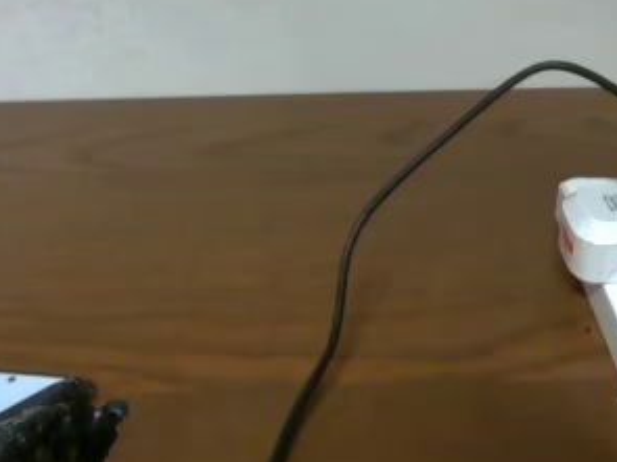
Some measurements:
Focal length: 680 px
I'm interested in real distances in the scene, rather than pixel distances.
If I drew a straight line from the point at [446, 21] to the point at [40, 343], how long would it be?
About 399 millimetres.
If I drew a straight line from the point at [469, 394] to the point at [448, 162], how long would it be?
About 224 millimetres.
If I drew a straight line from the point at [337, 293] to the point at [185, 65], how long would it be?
About 329 millimetres.
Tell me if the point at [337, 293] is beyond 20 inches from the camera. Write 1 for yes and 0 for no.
0
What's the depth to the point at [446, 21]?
Maybe 572 millimetres.
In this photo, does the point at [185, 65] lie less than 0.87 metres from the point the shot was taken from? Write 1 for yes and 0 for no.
1
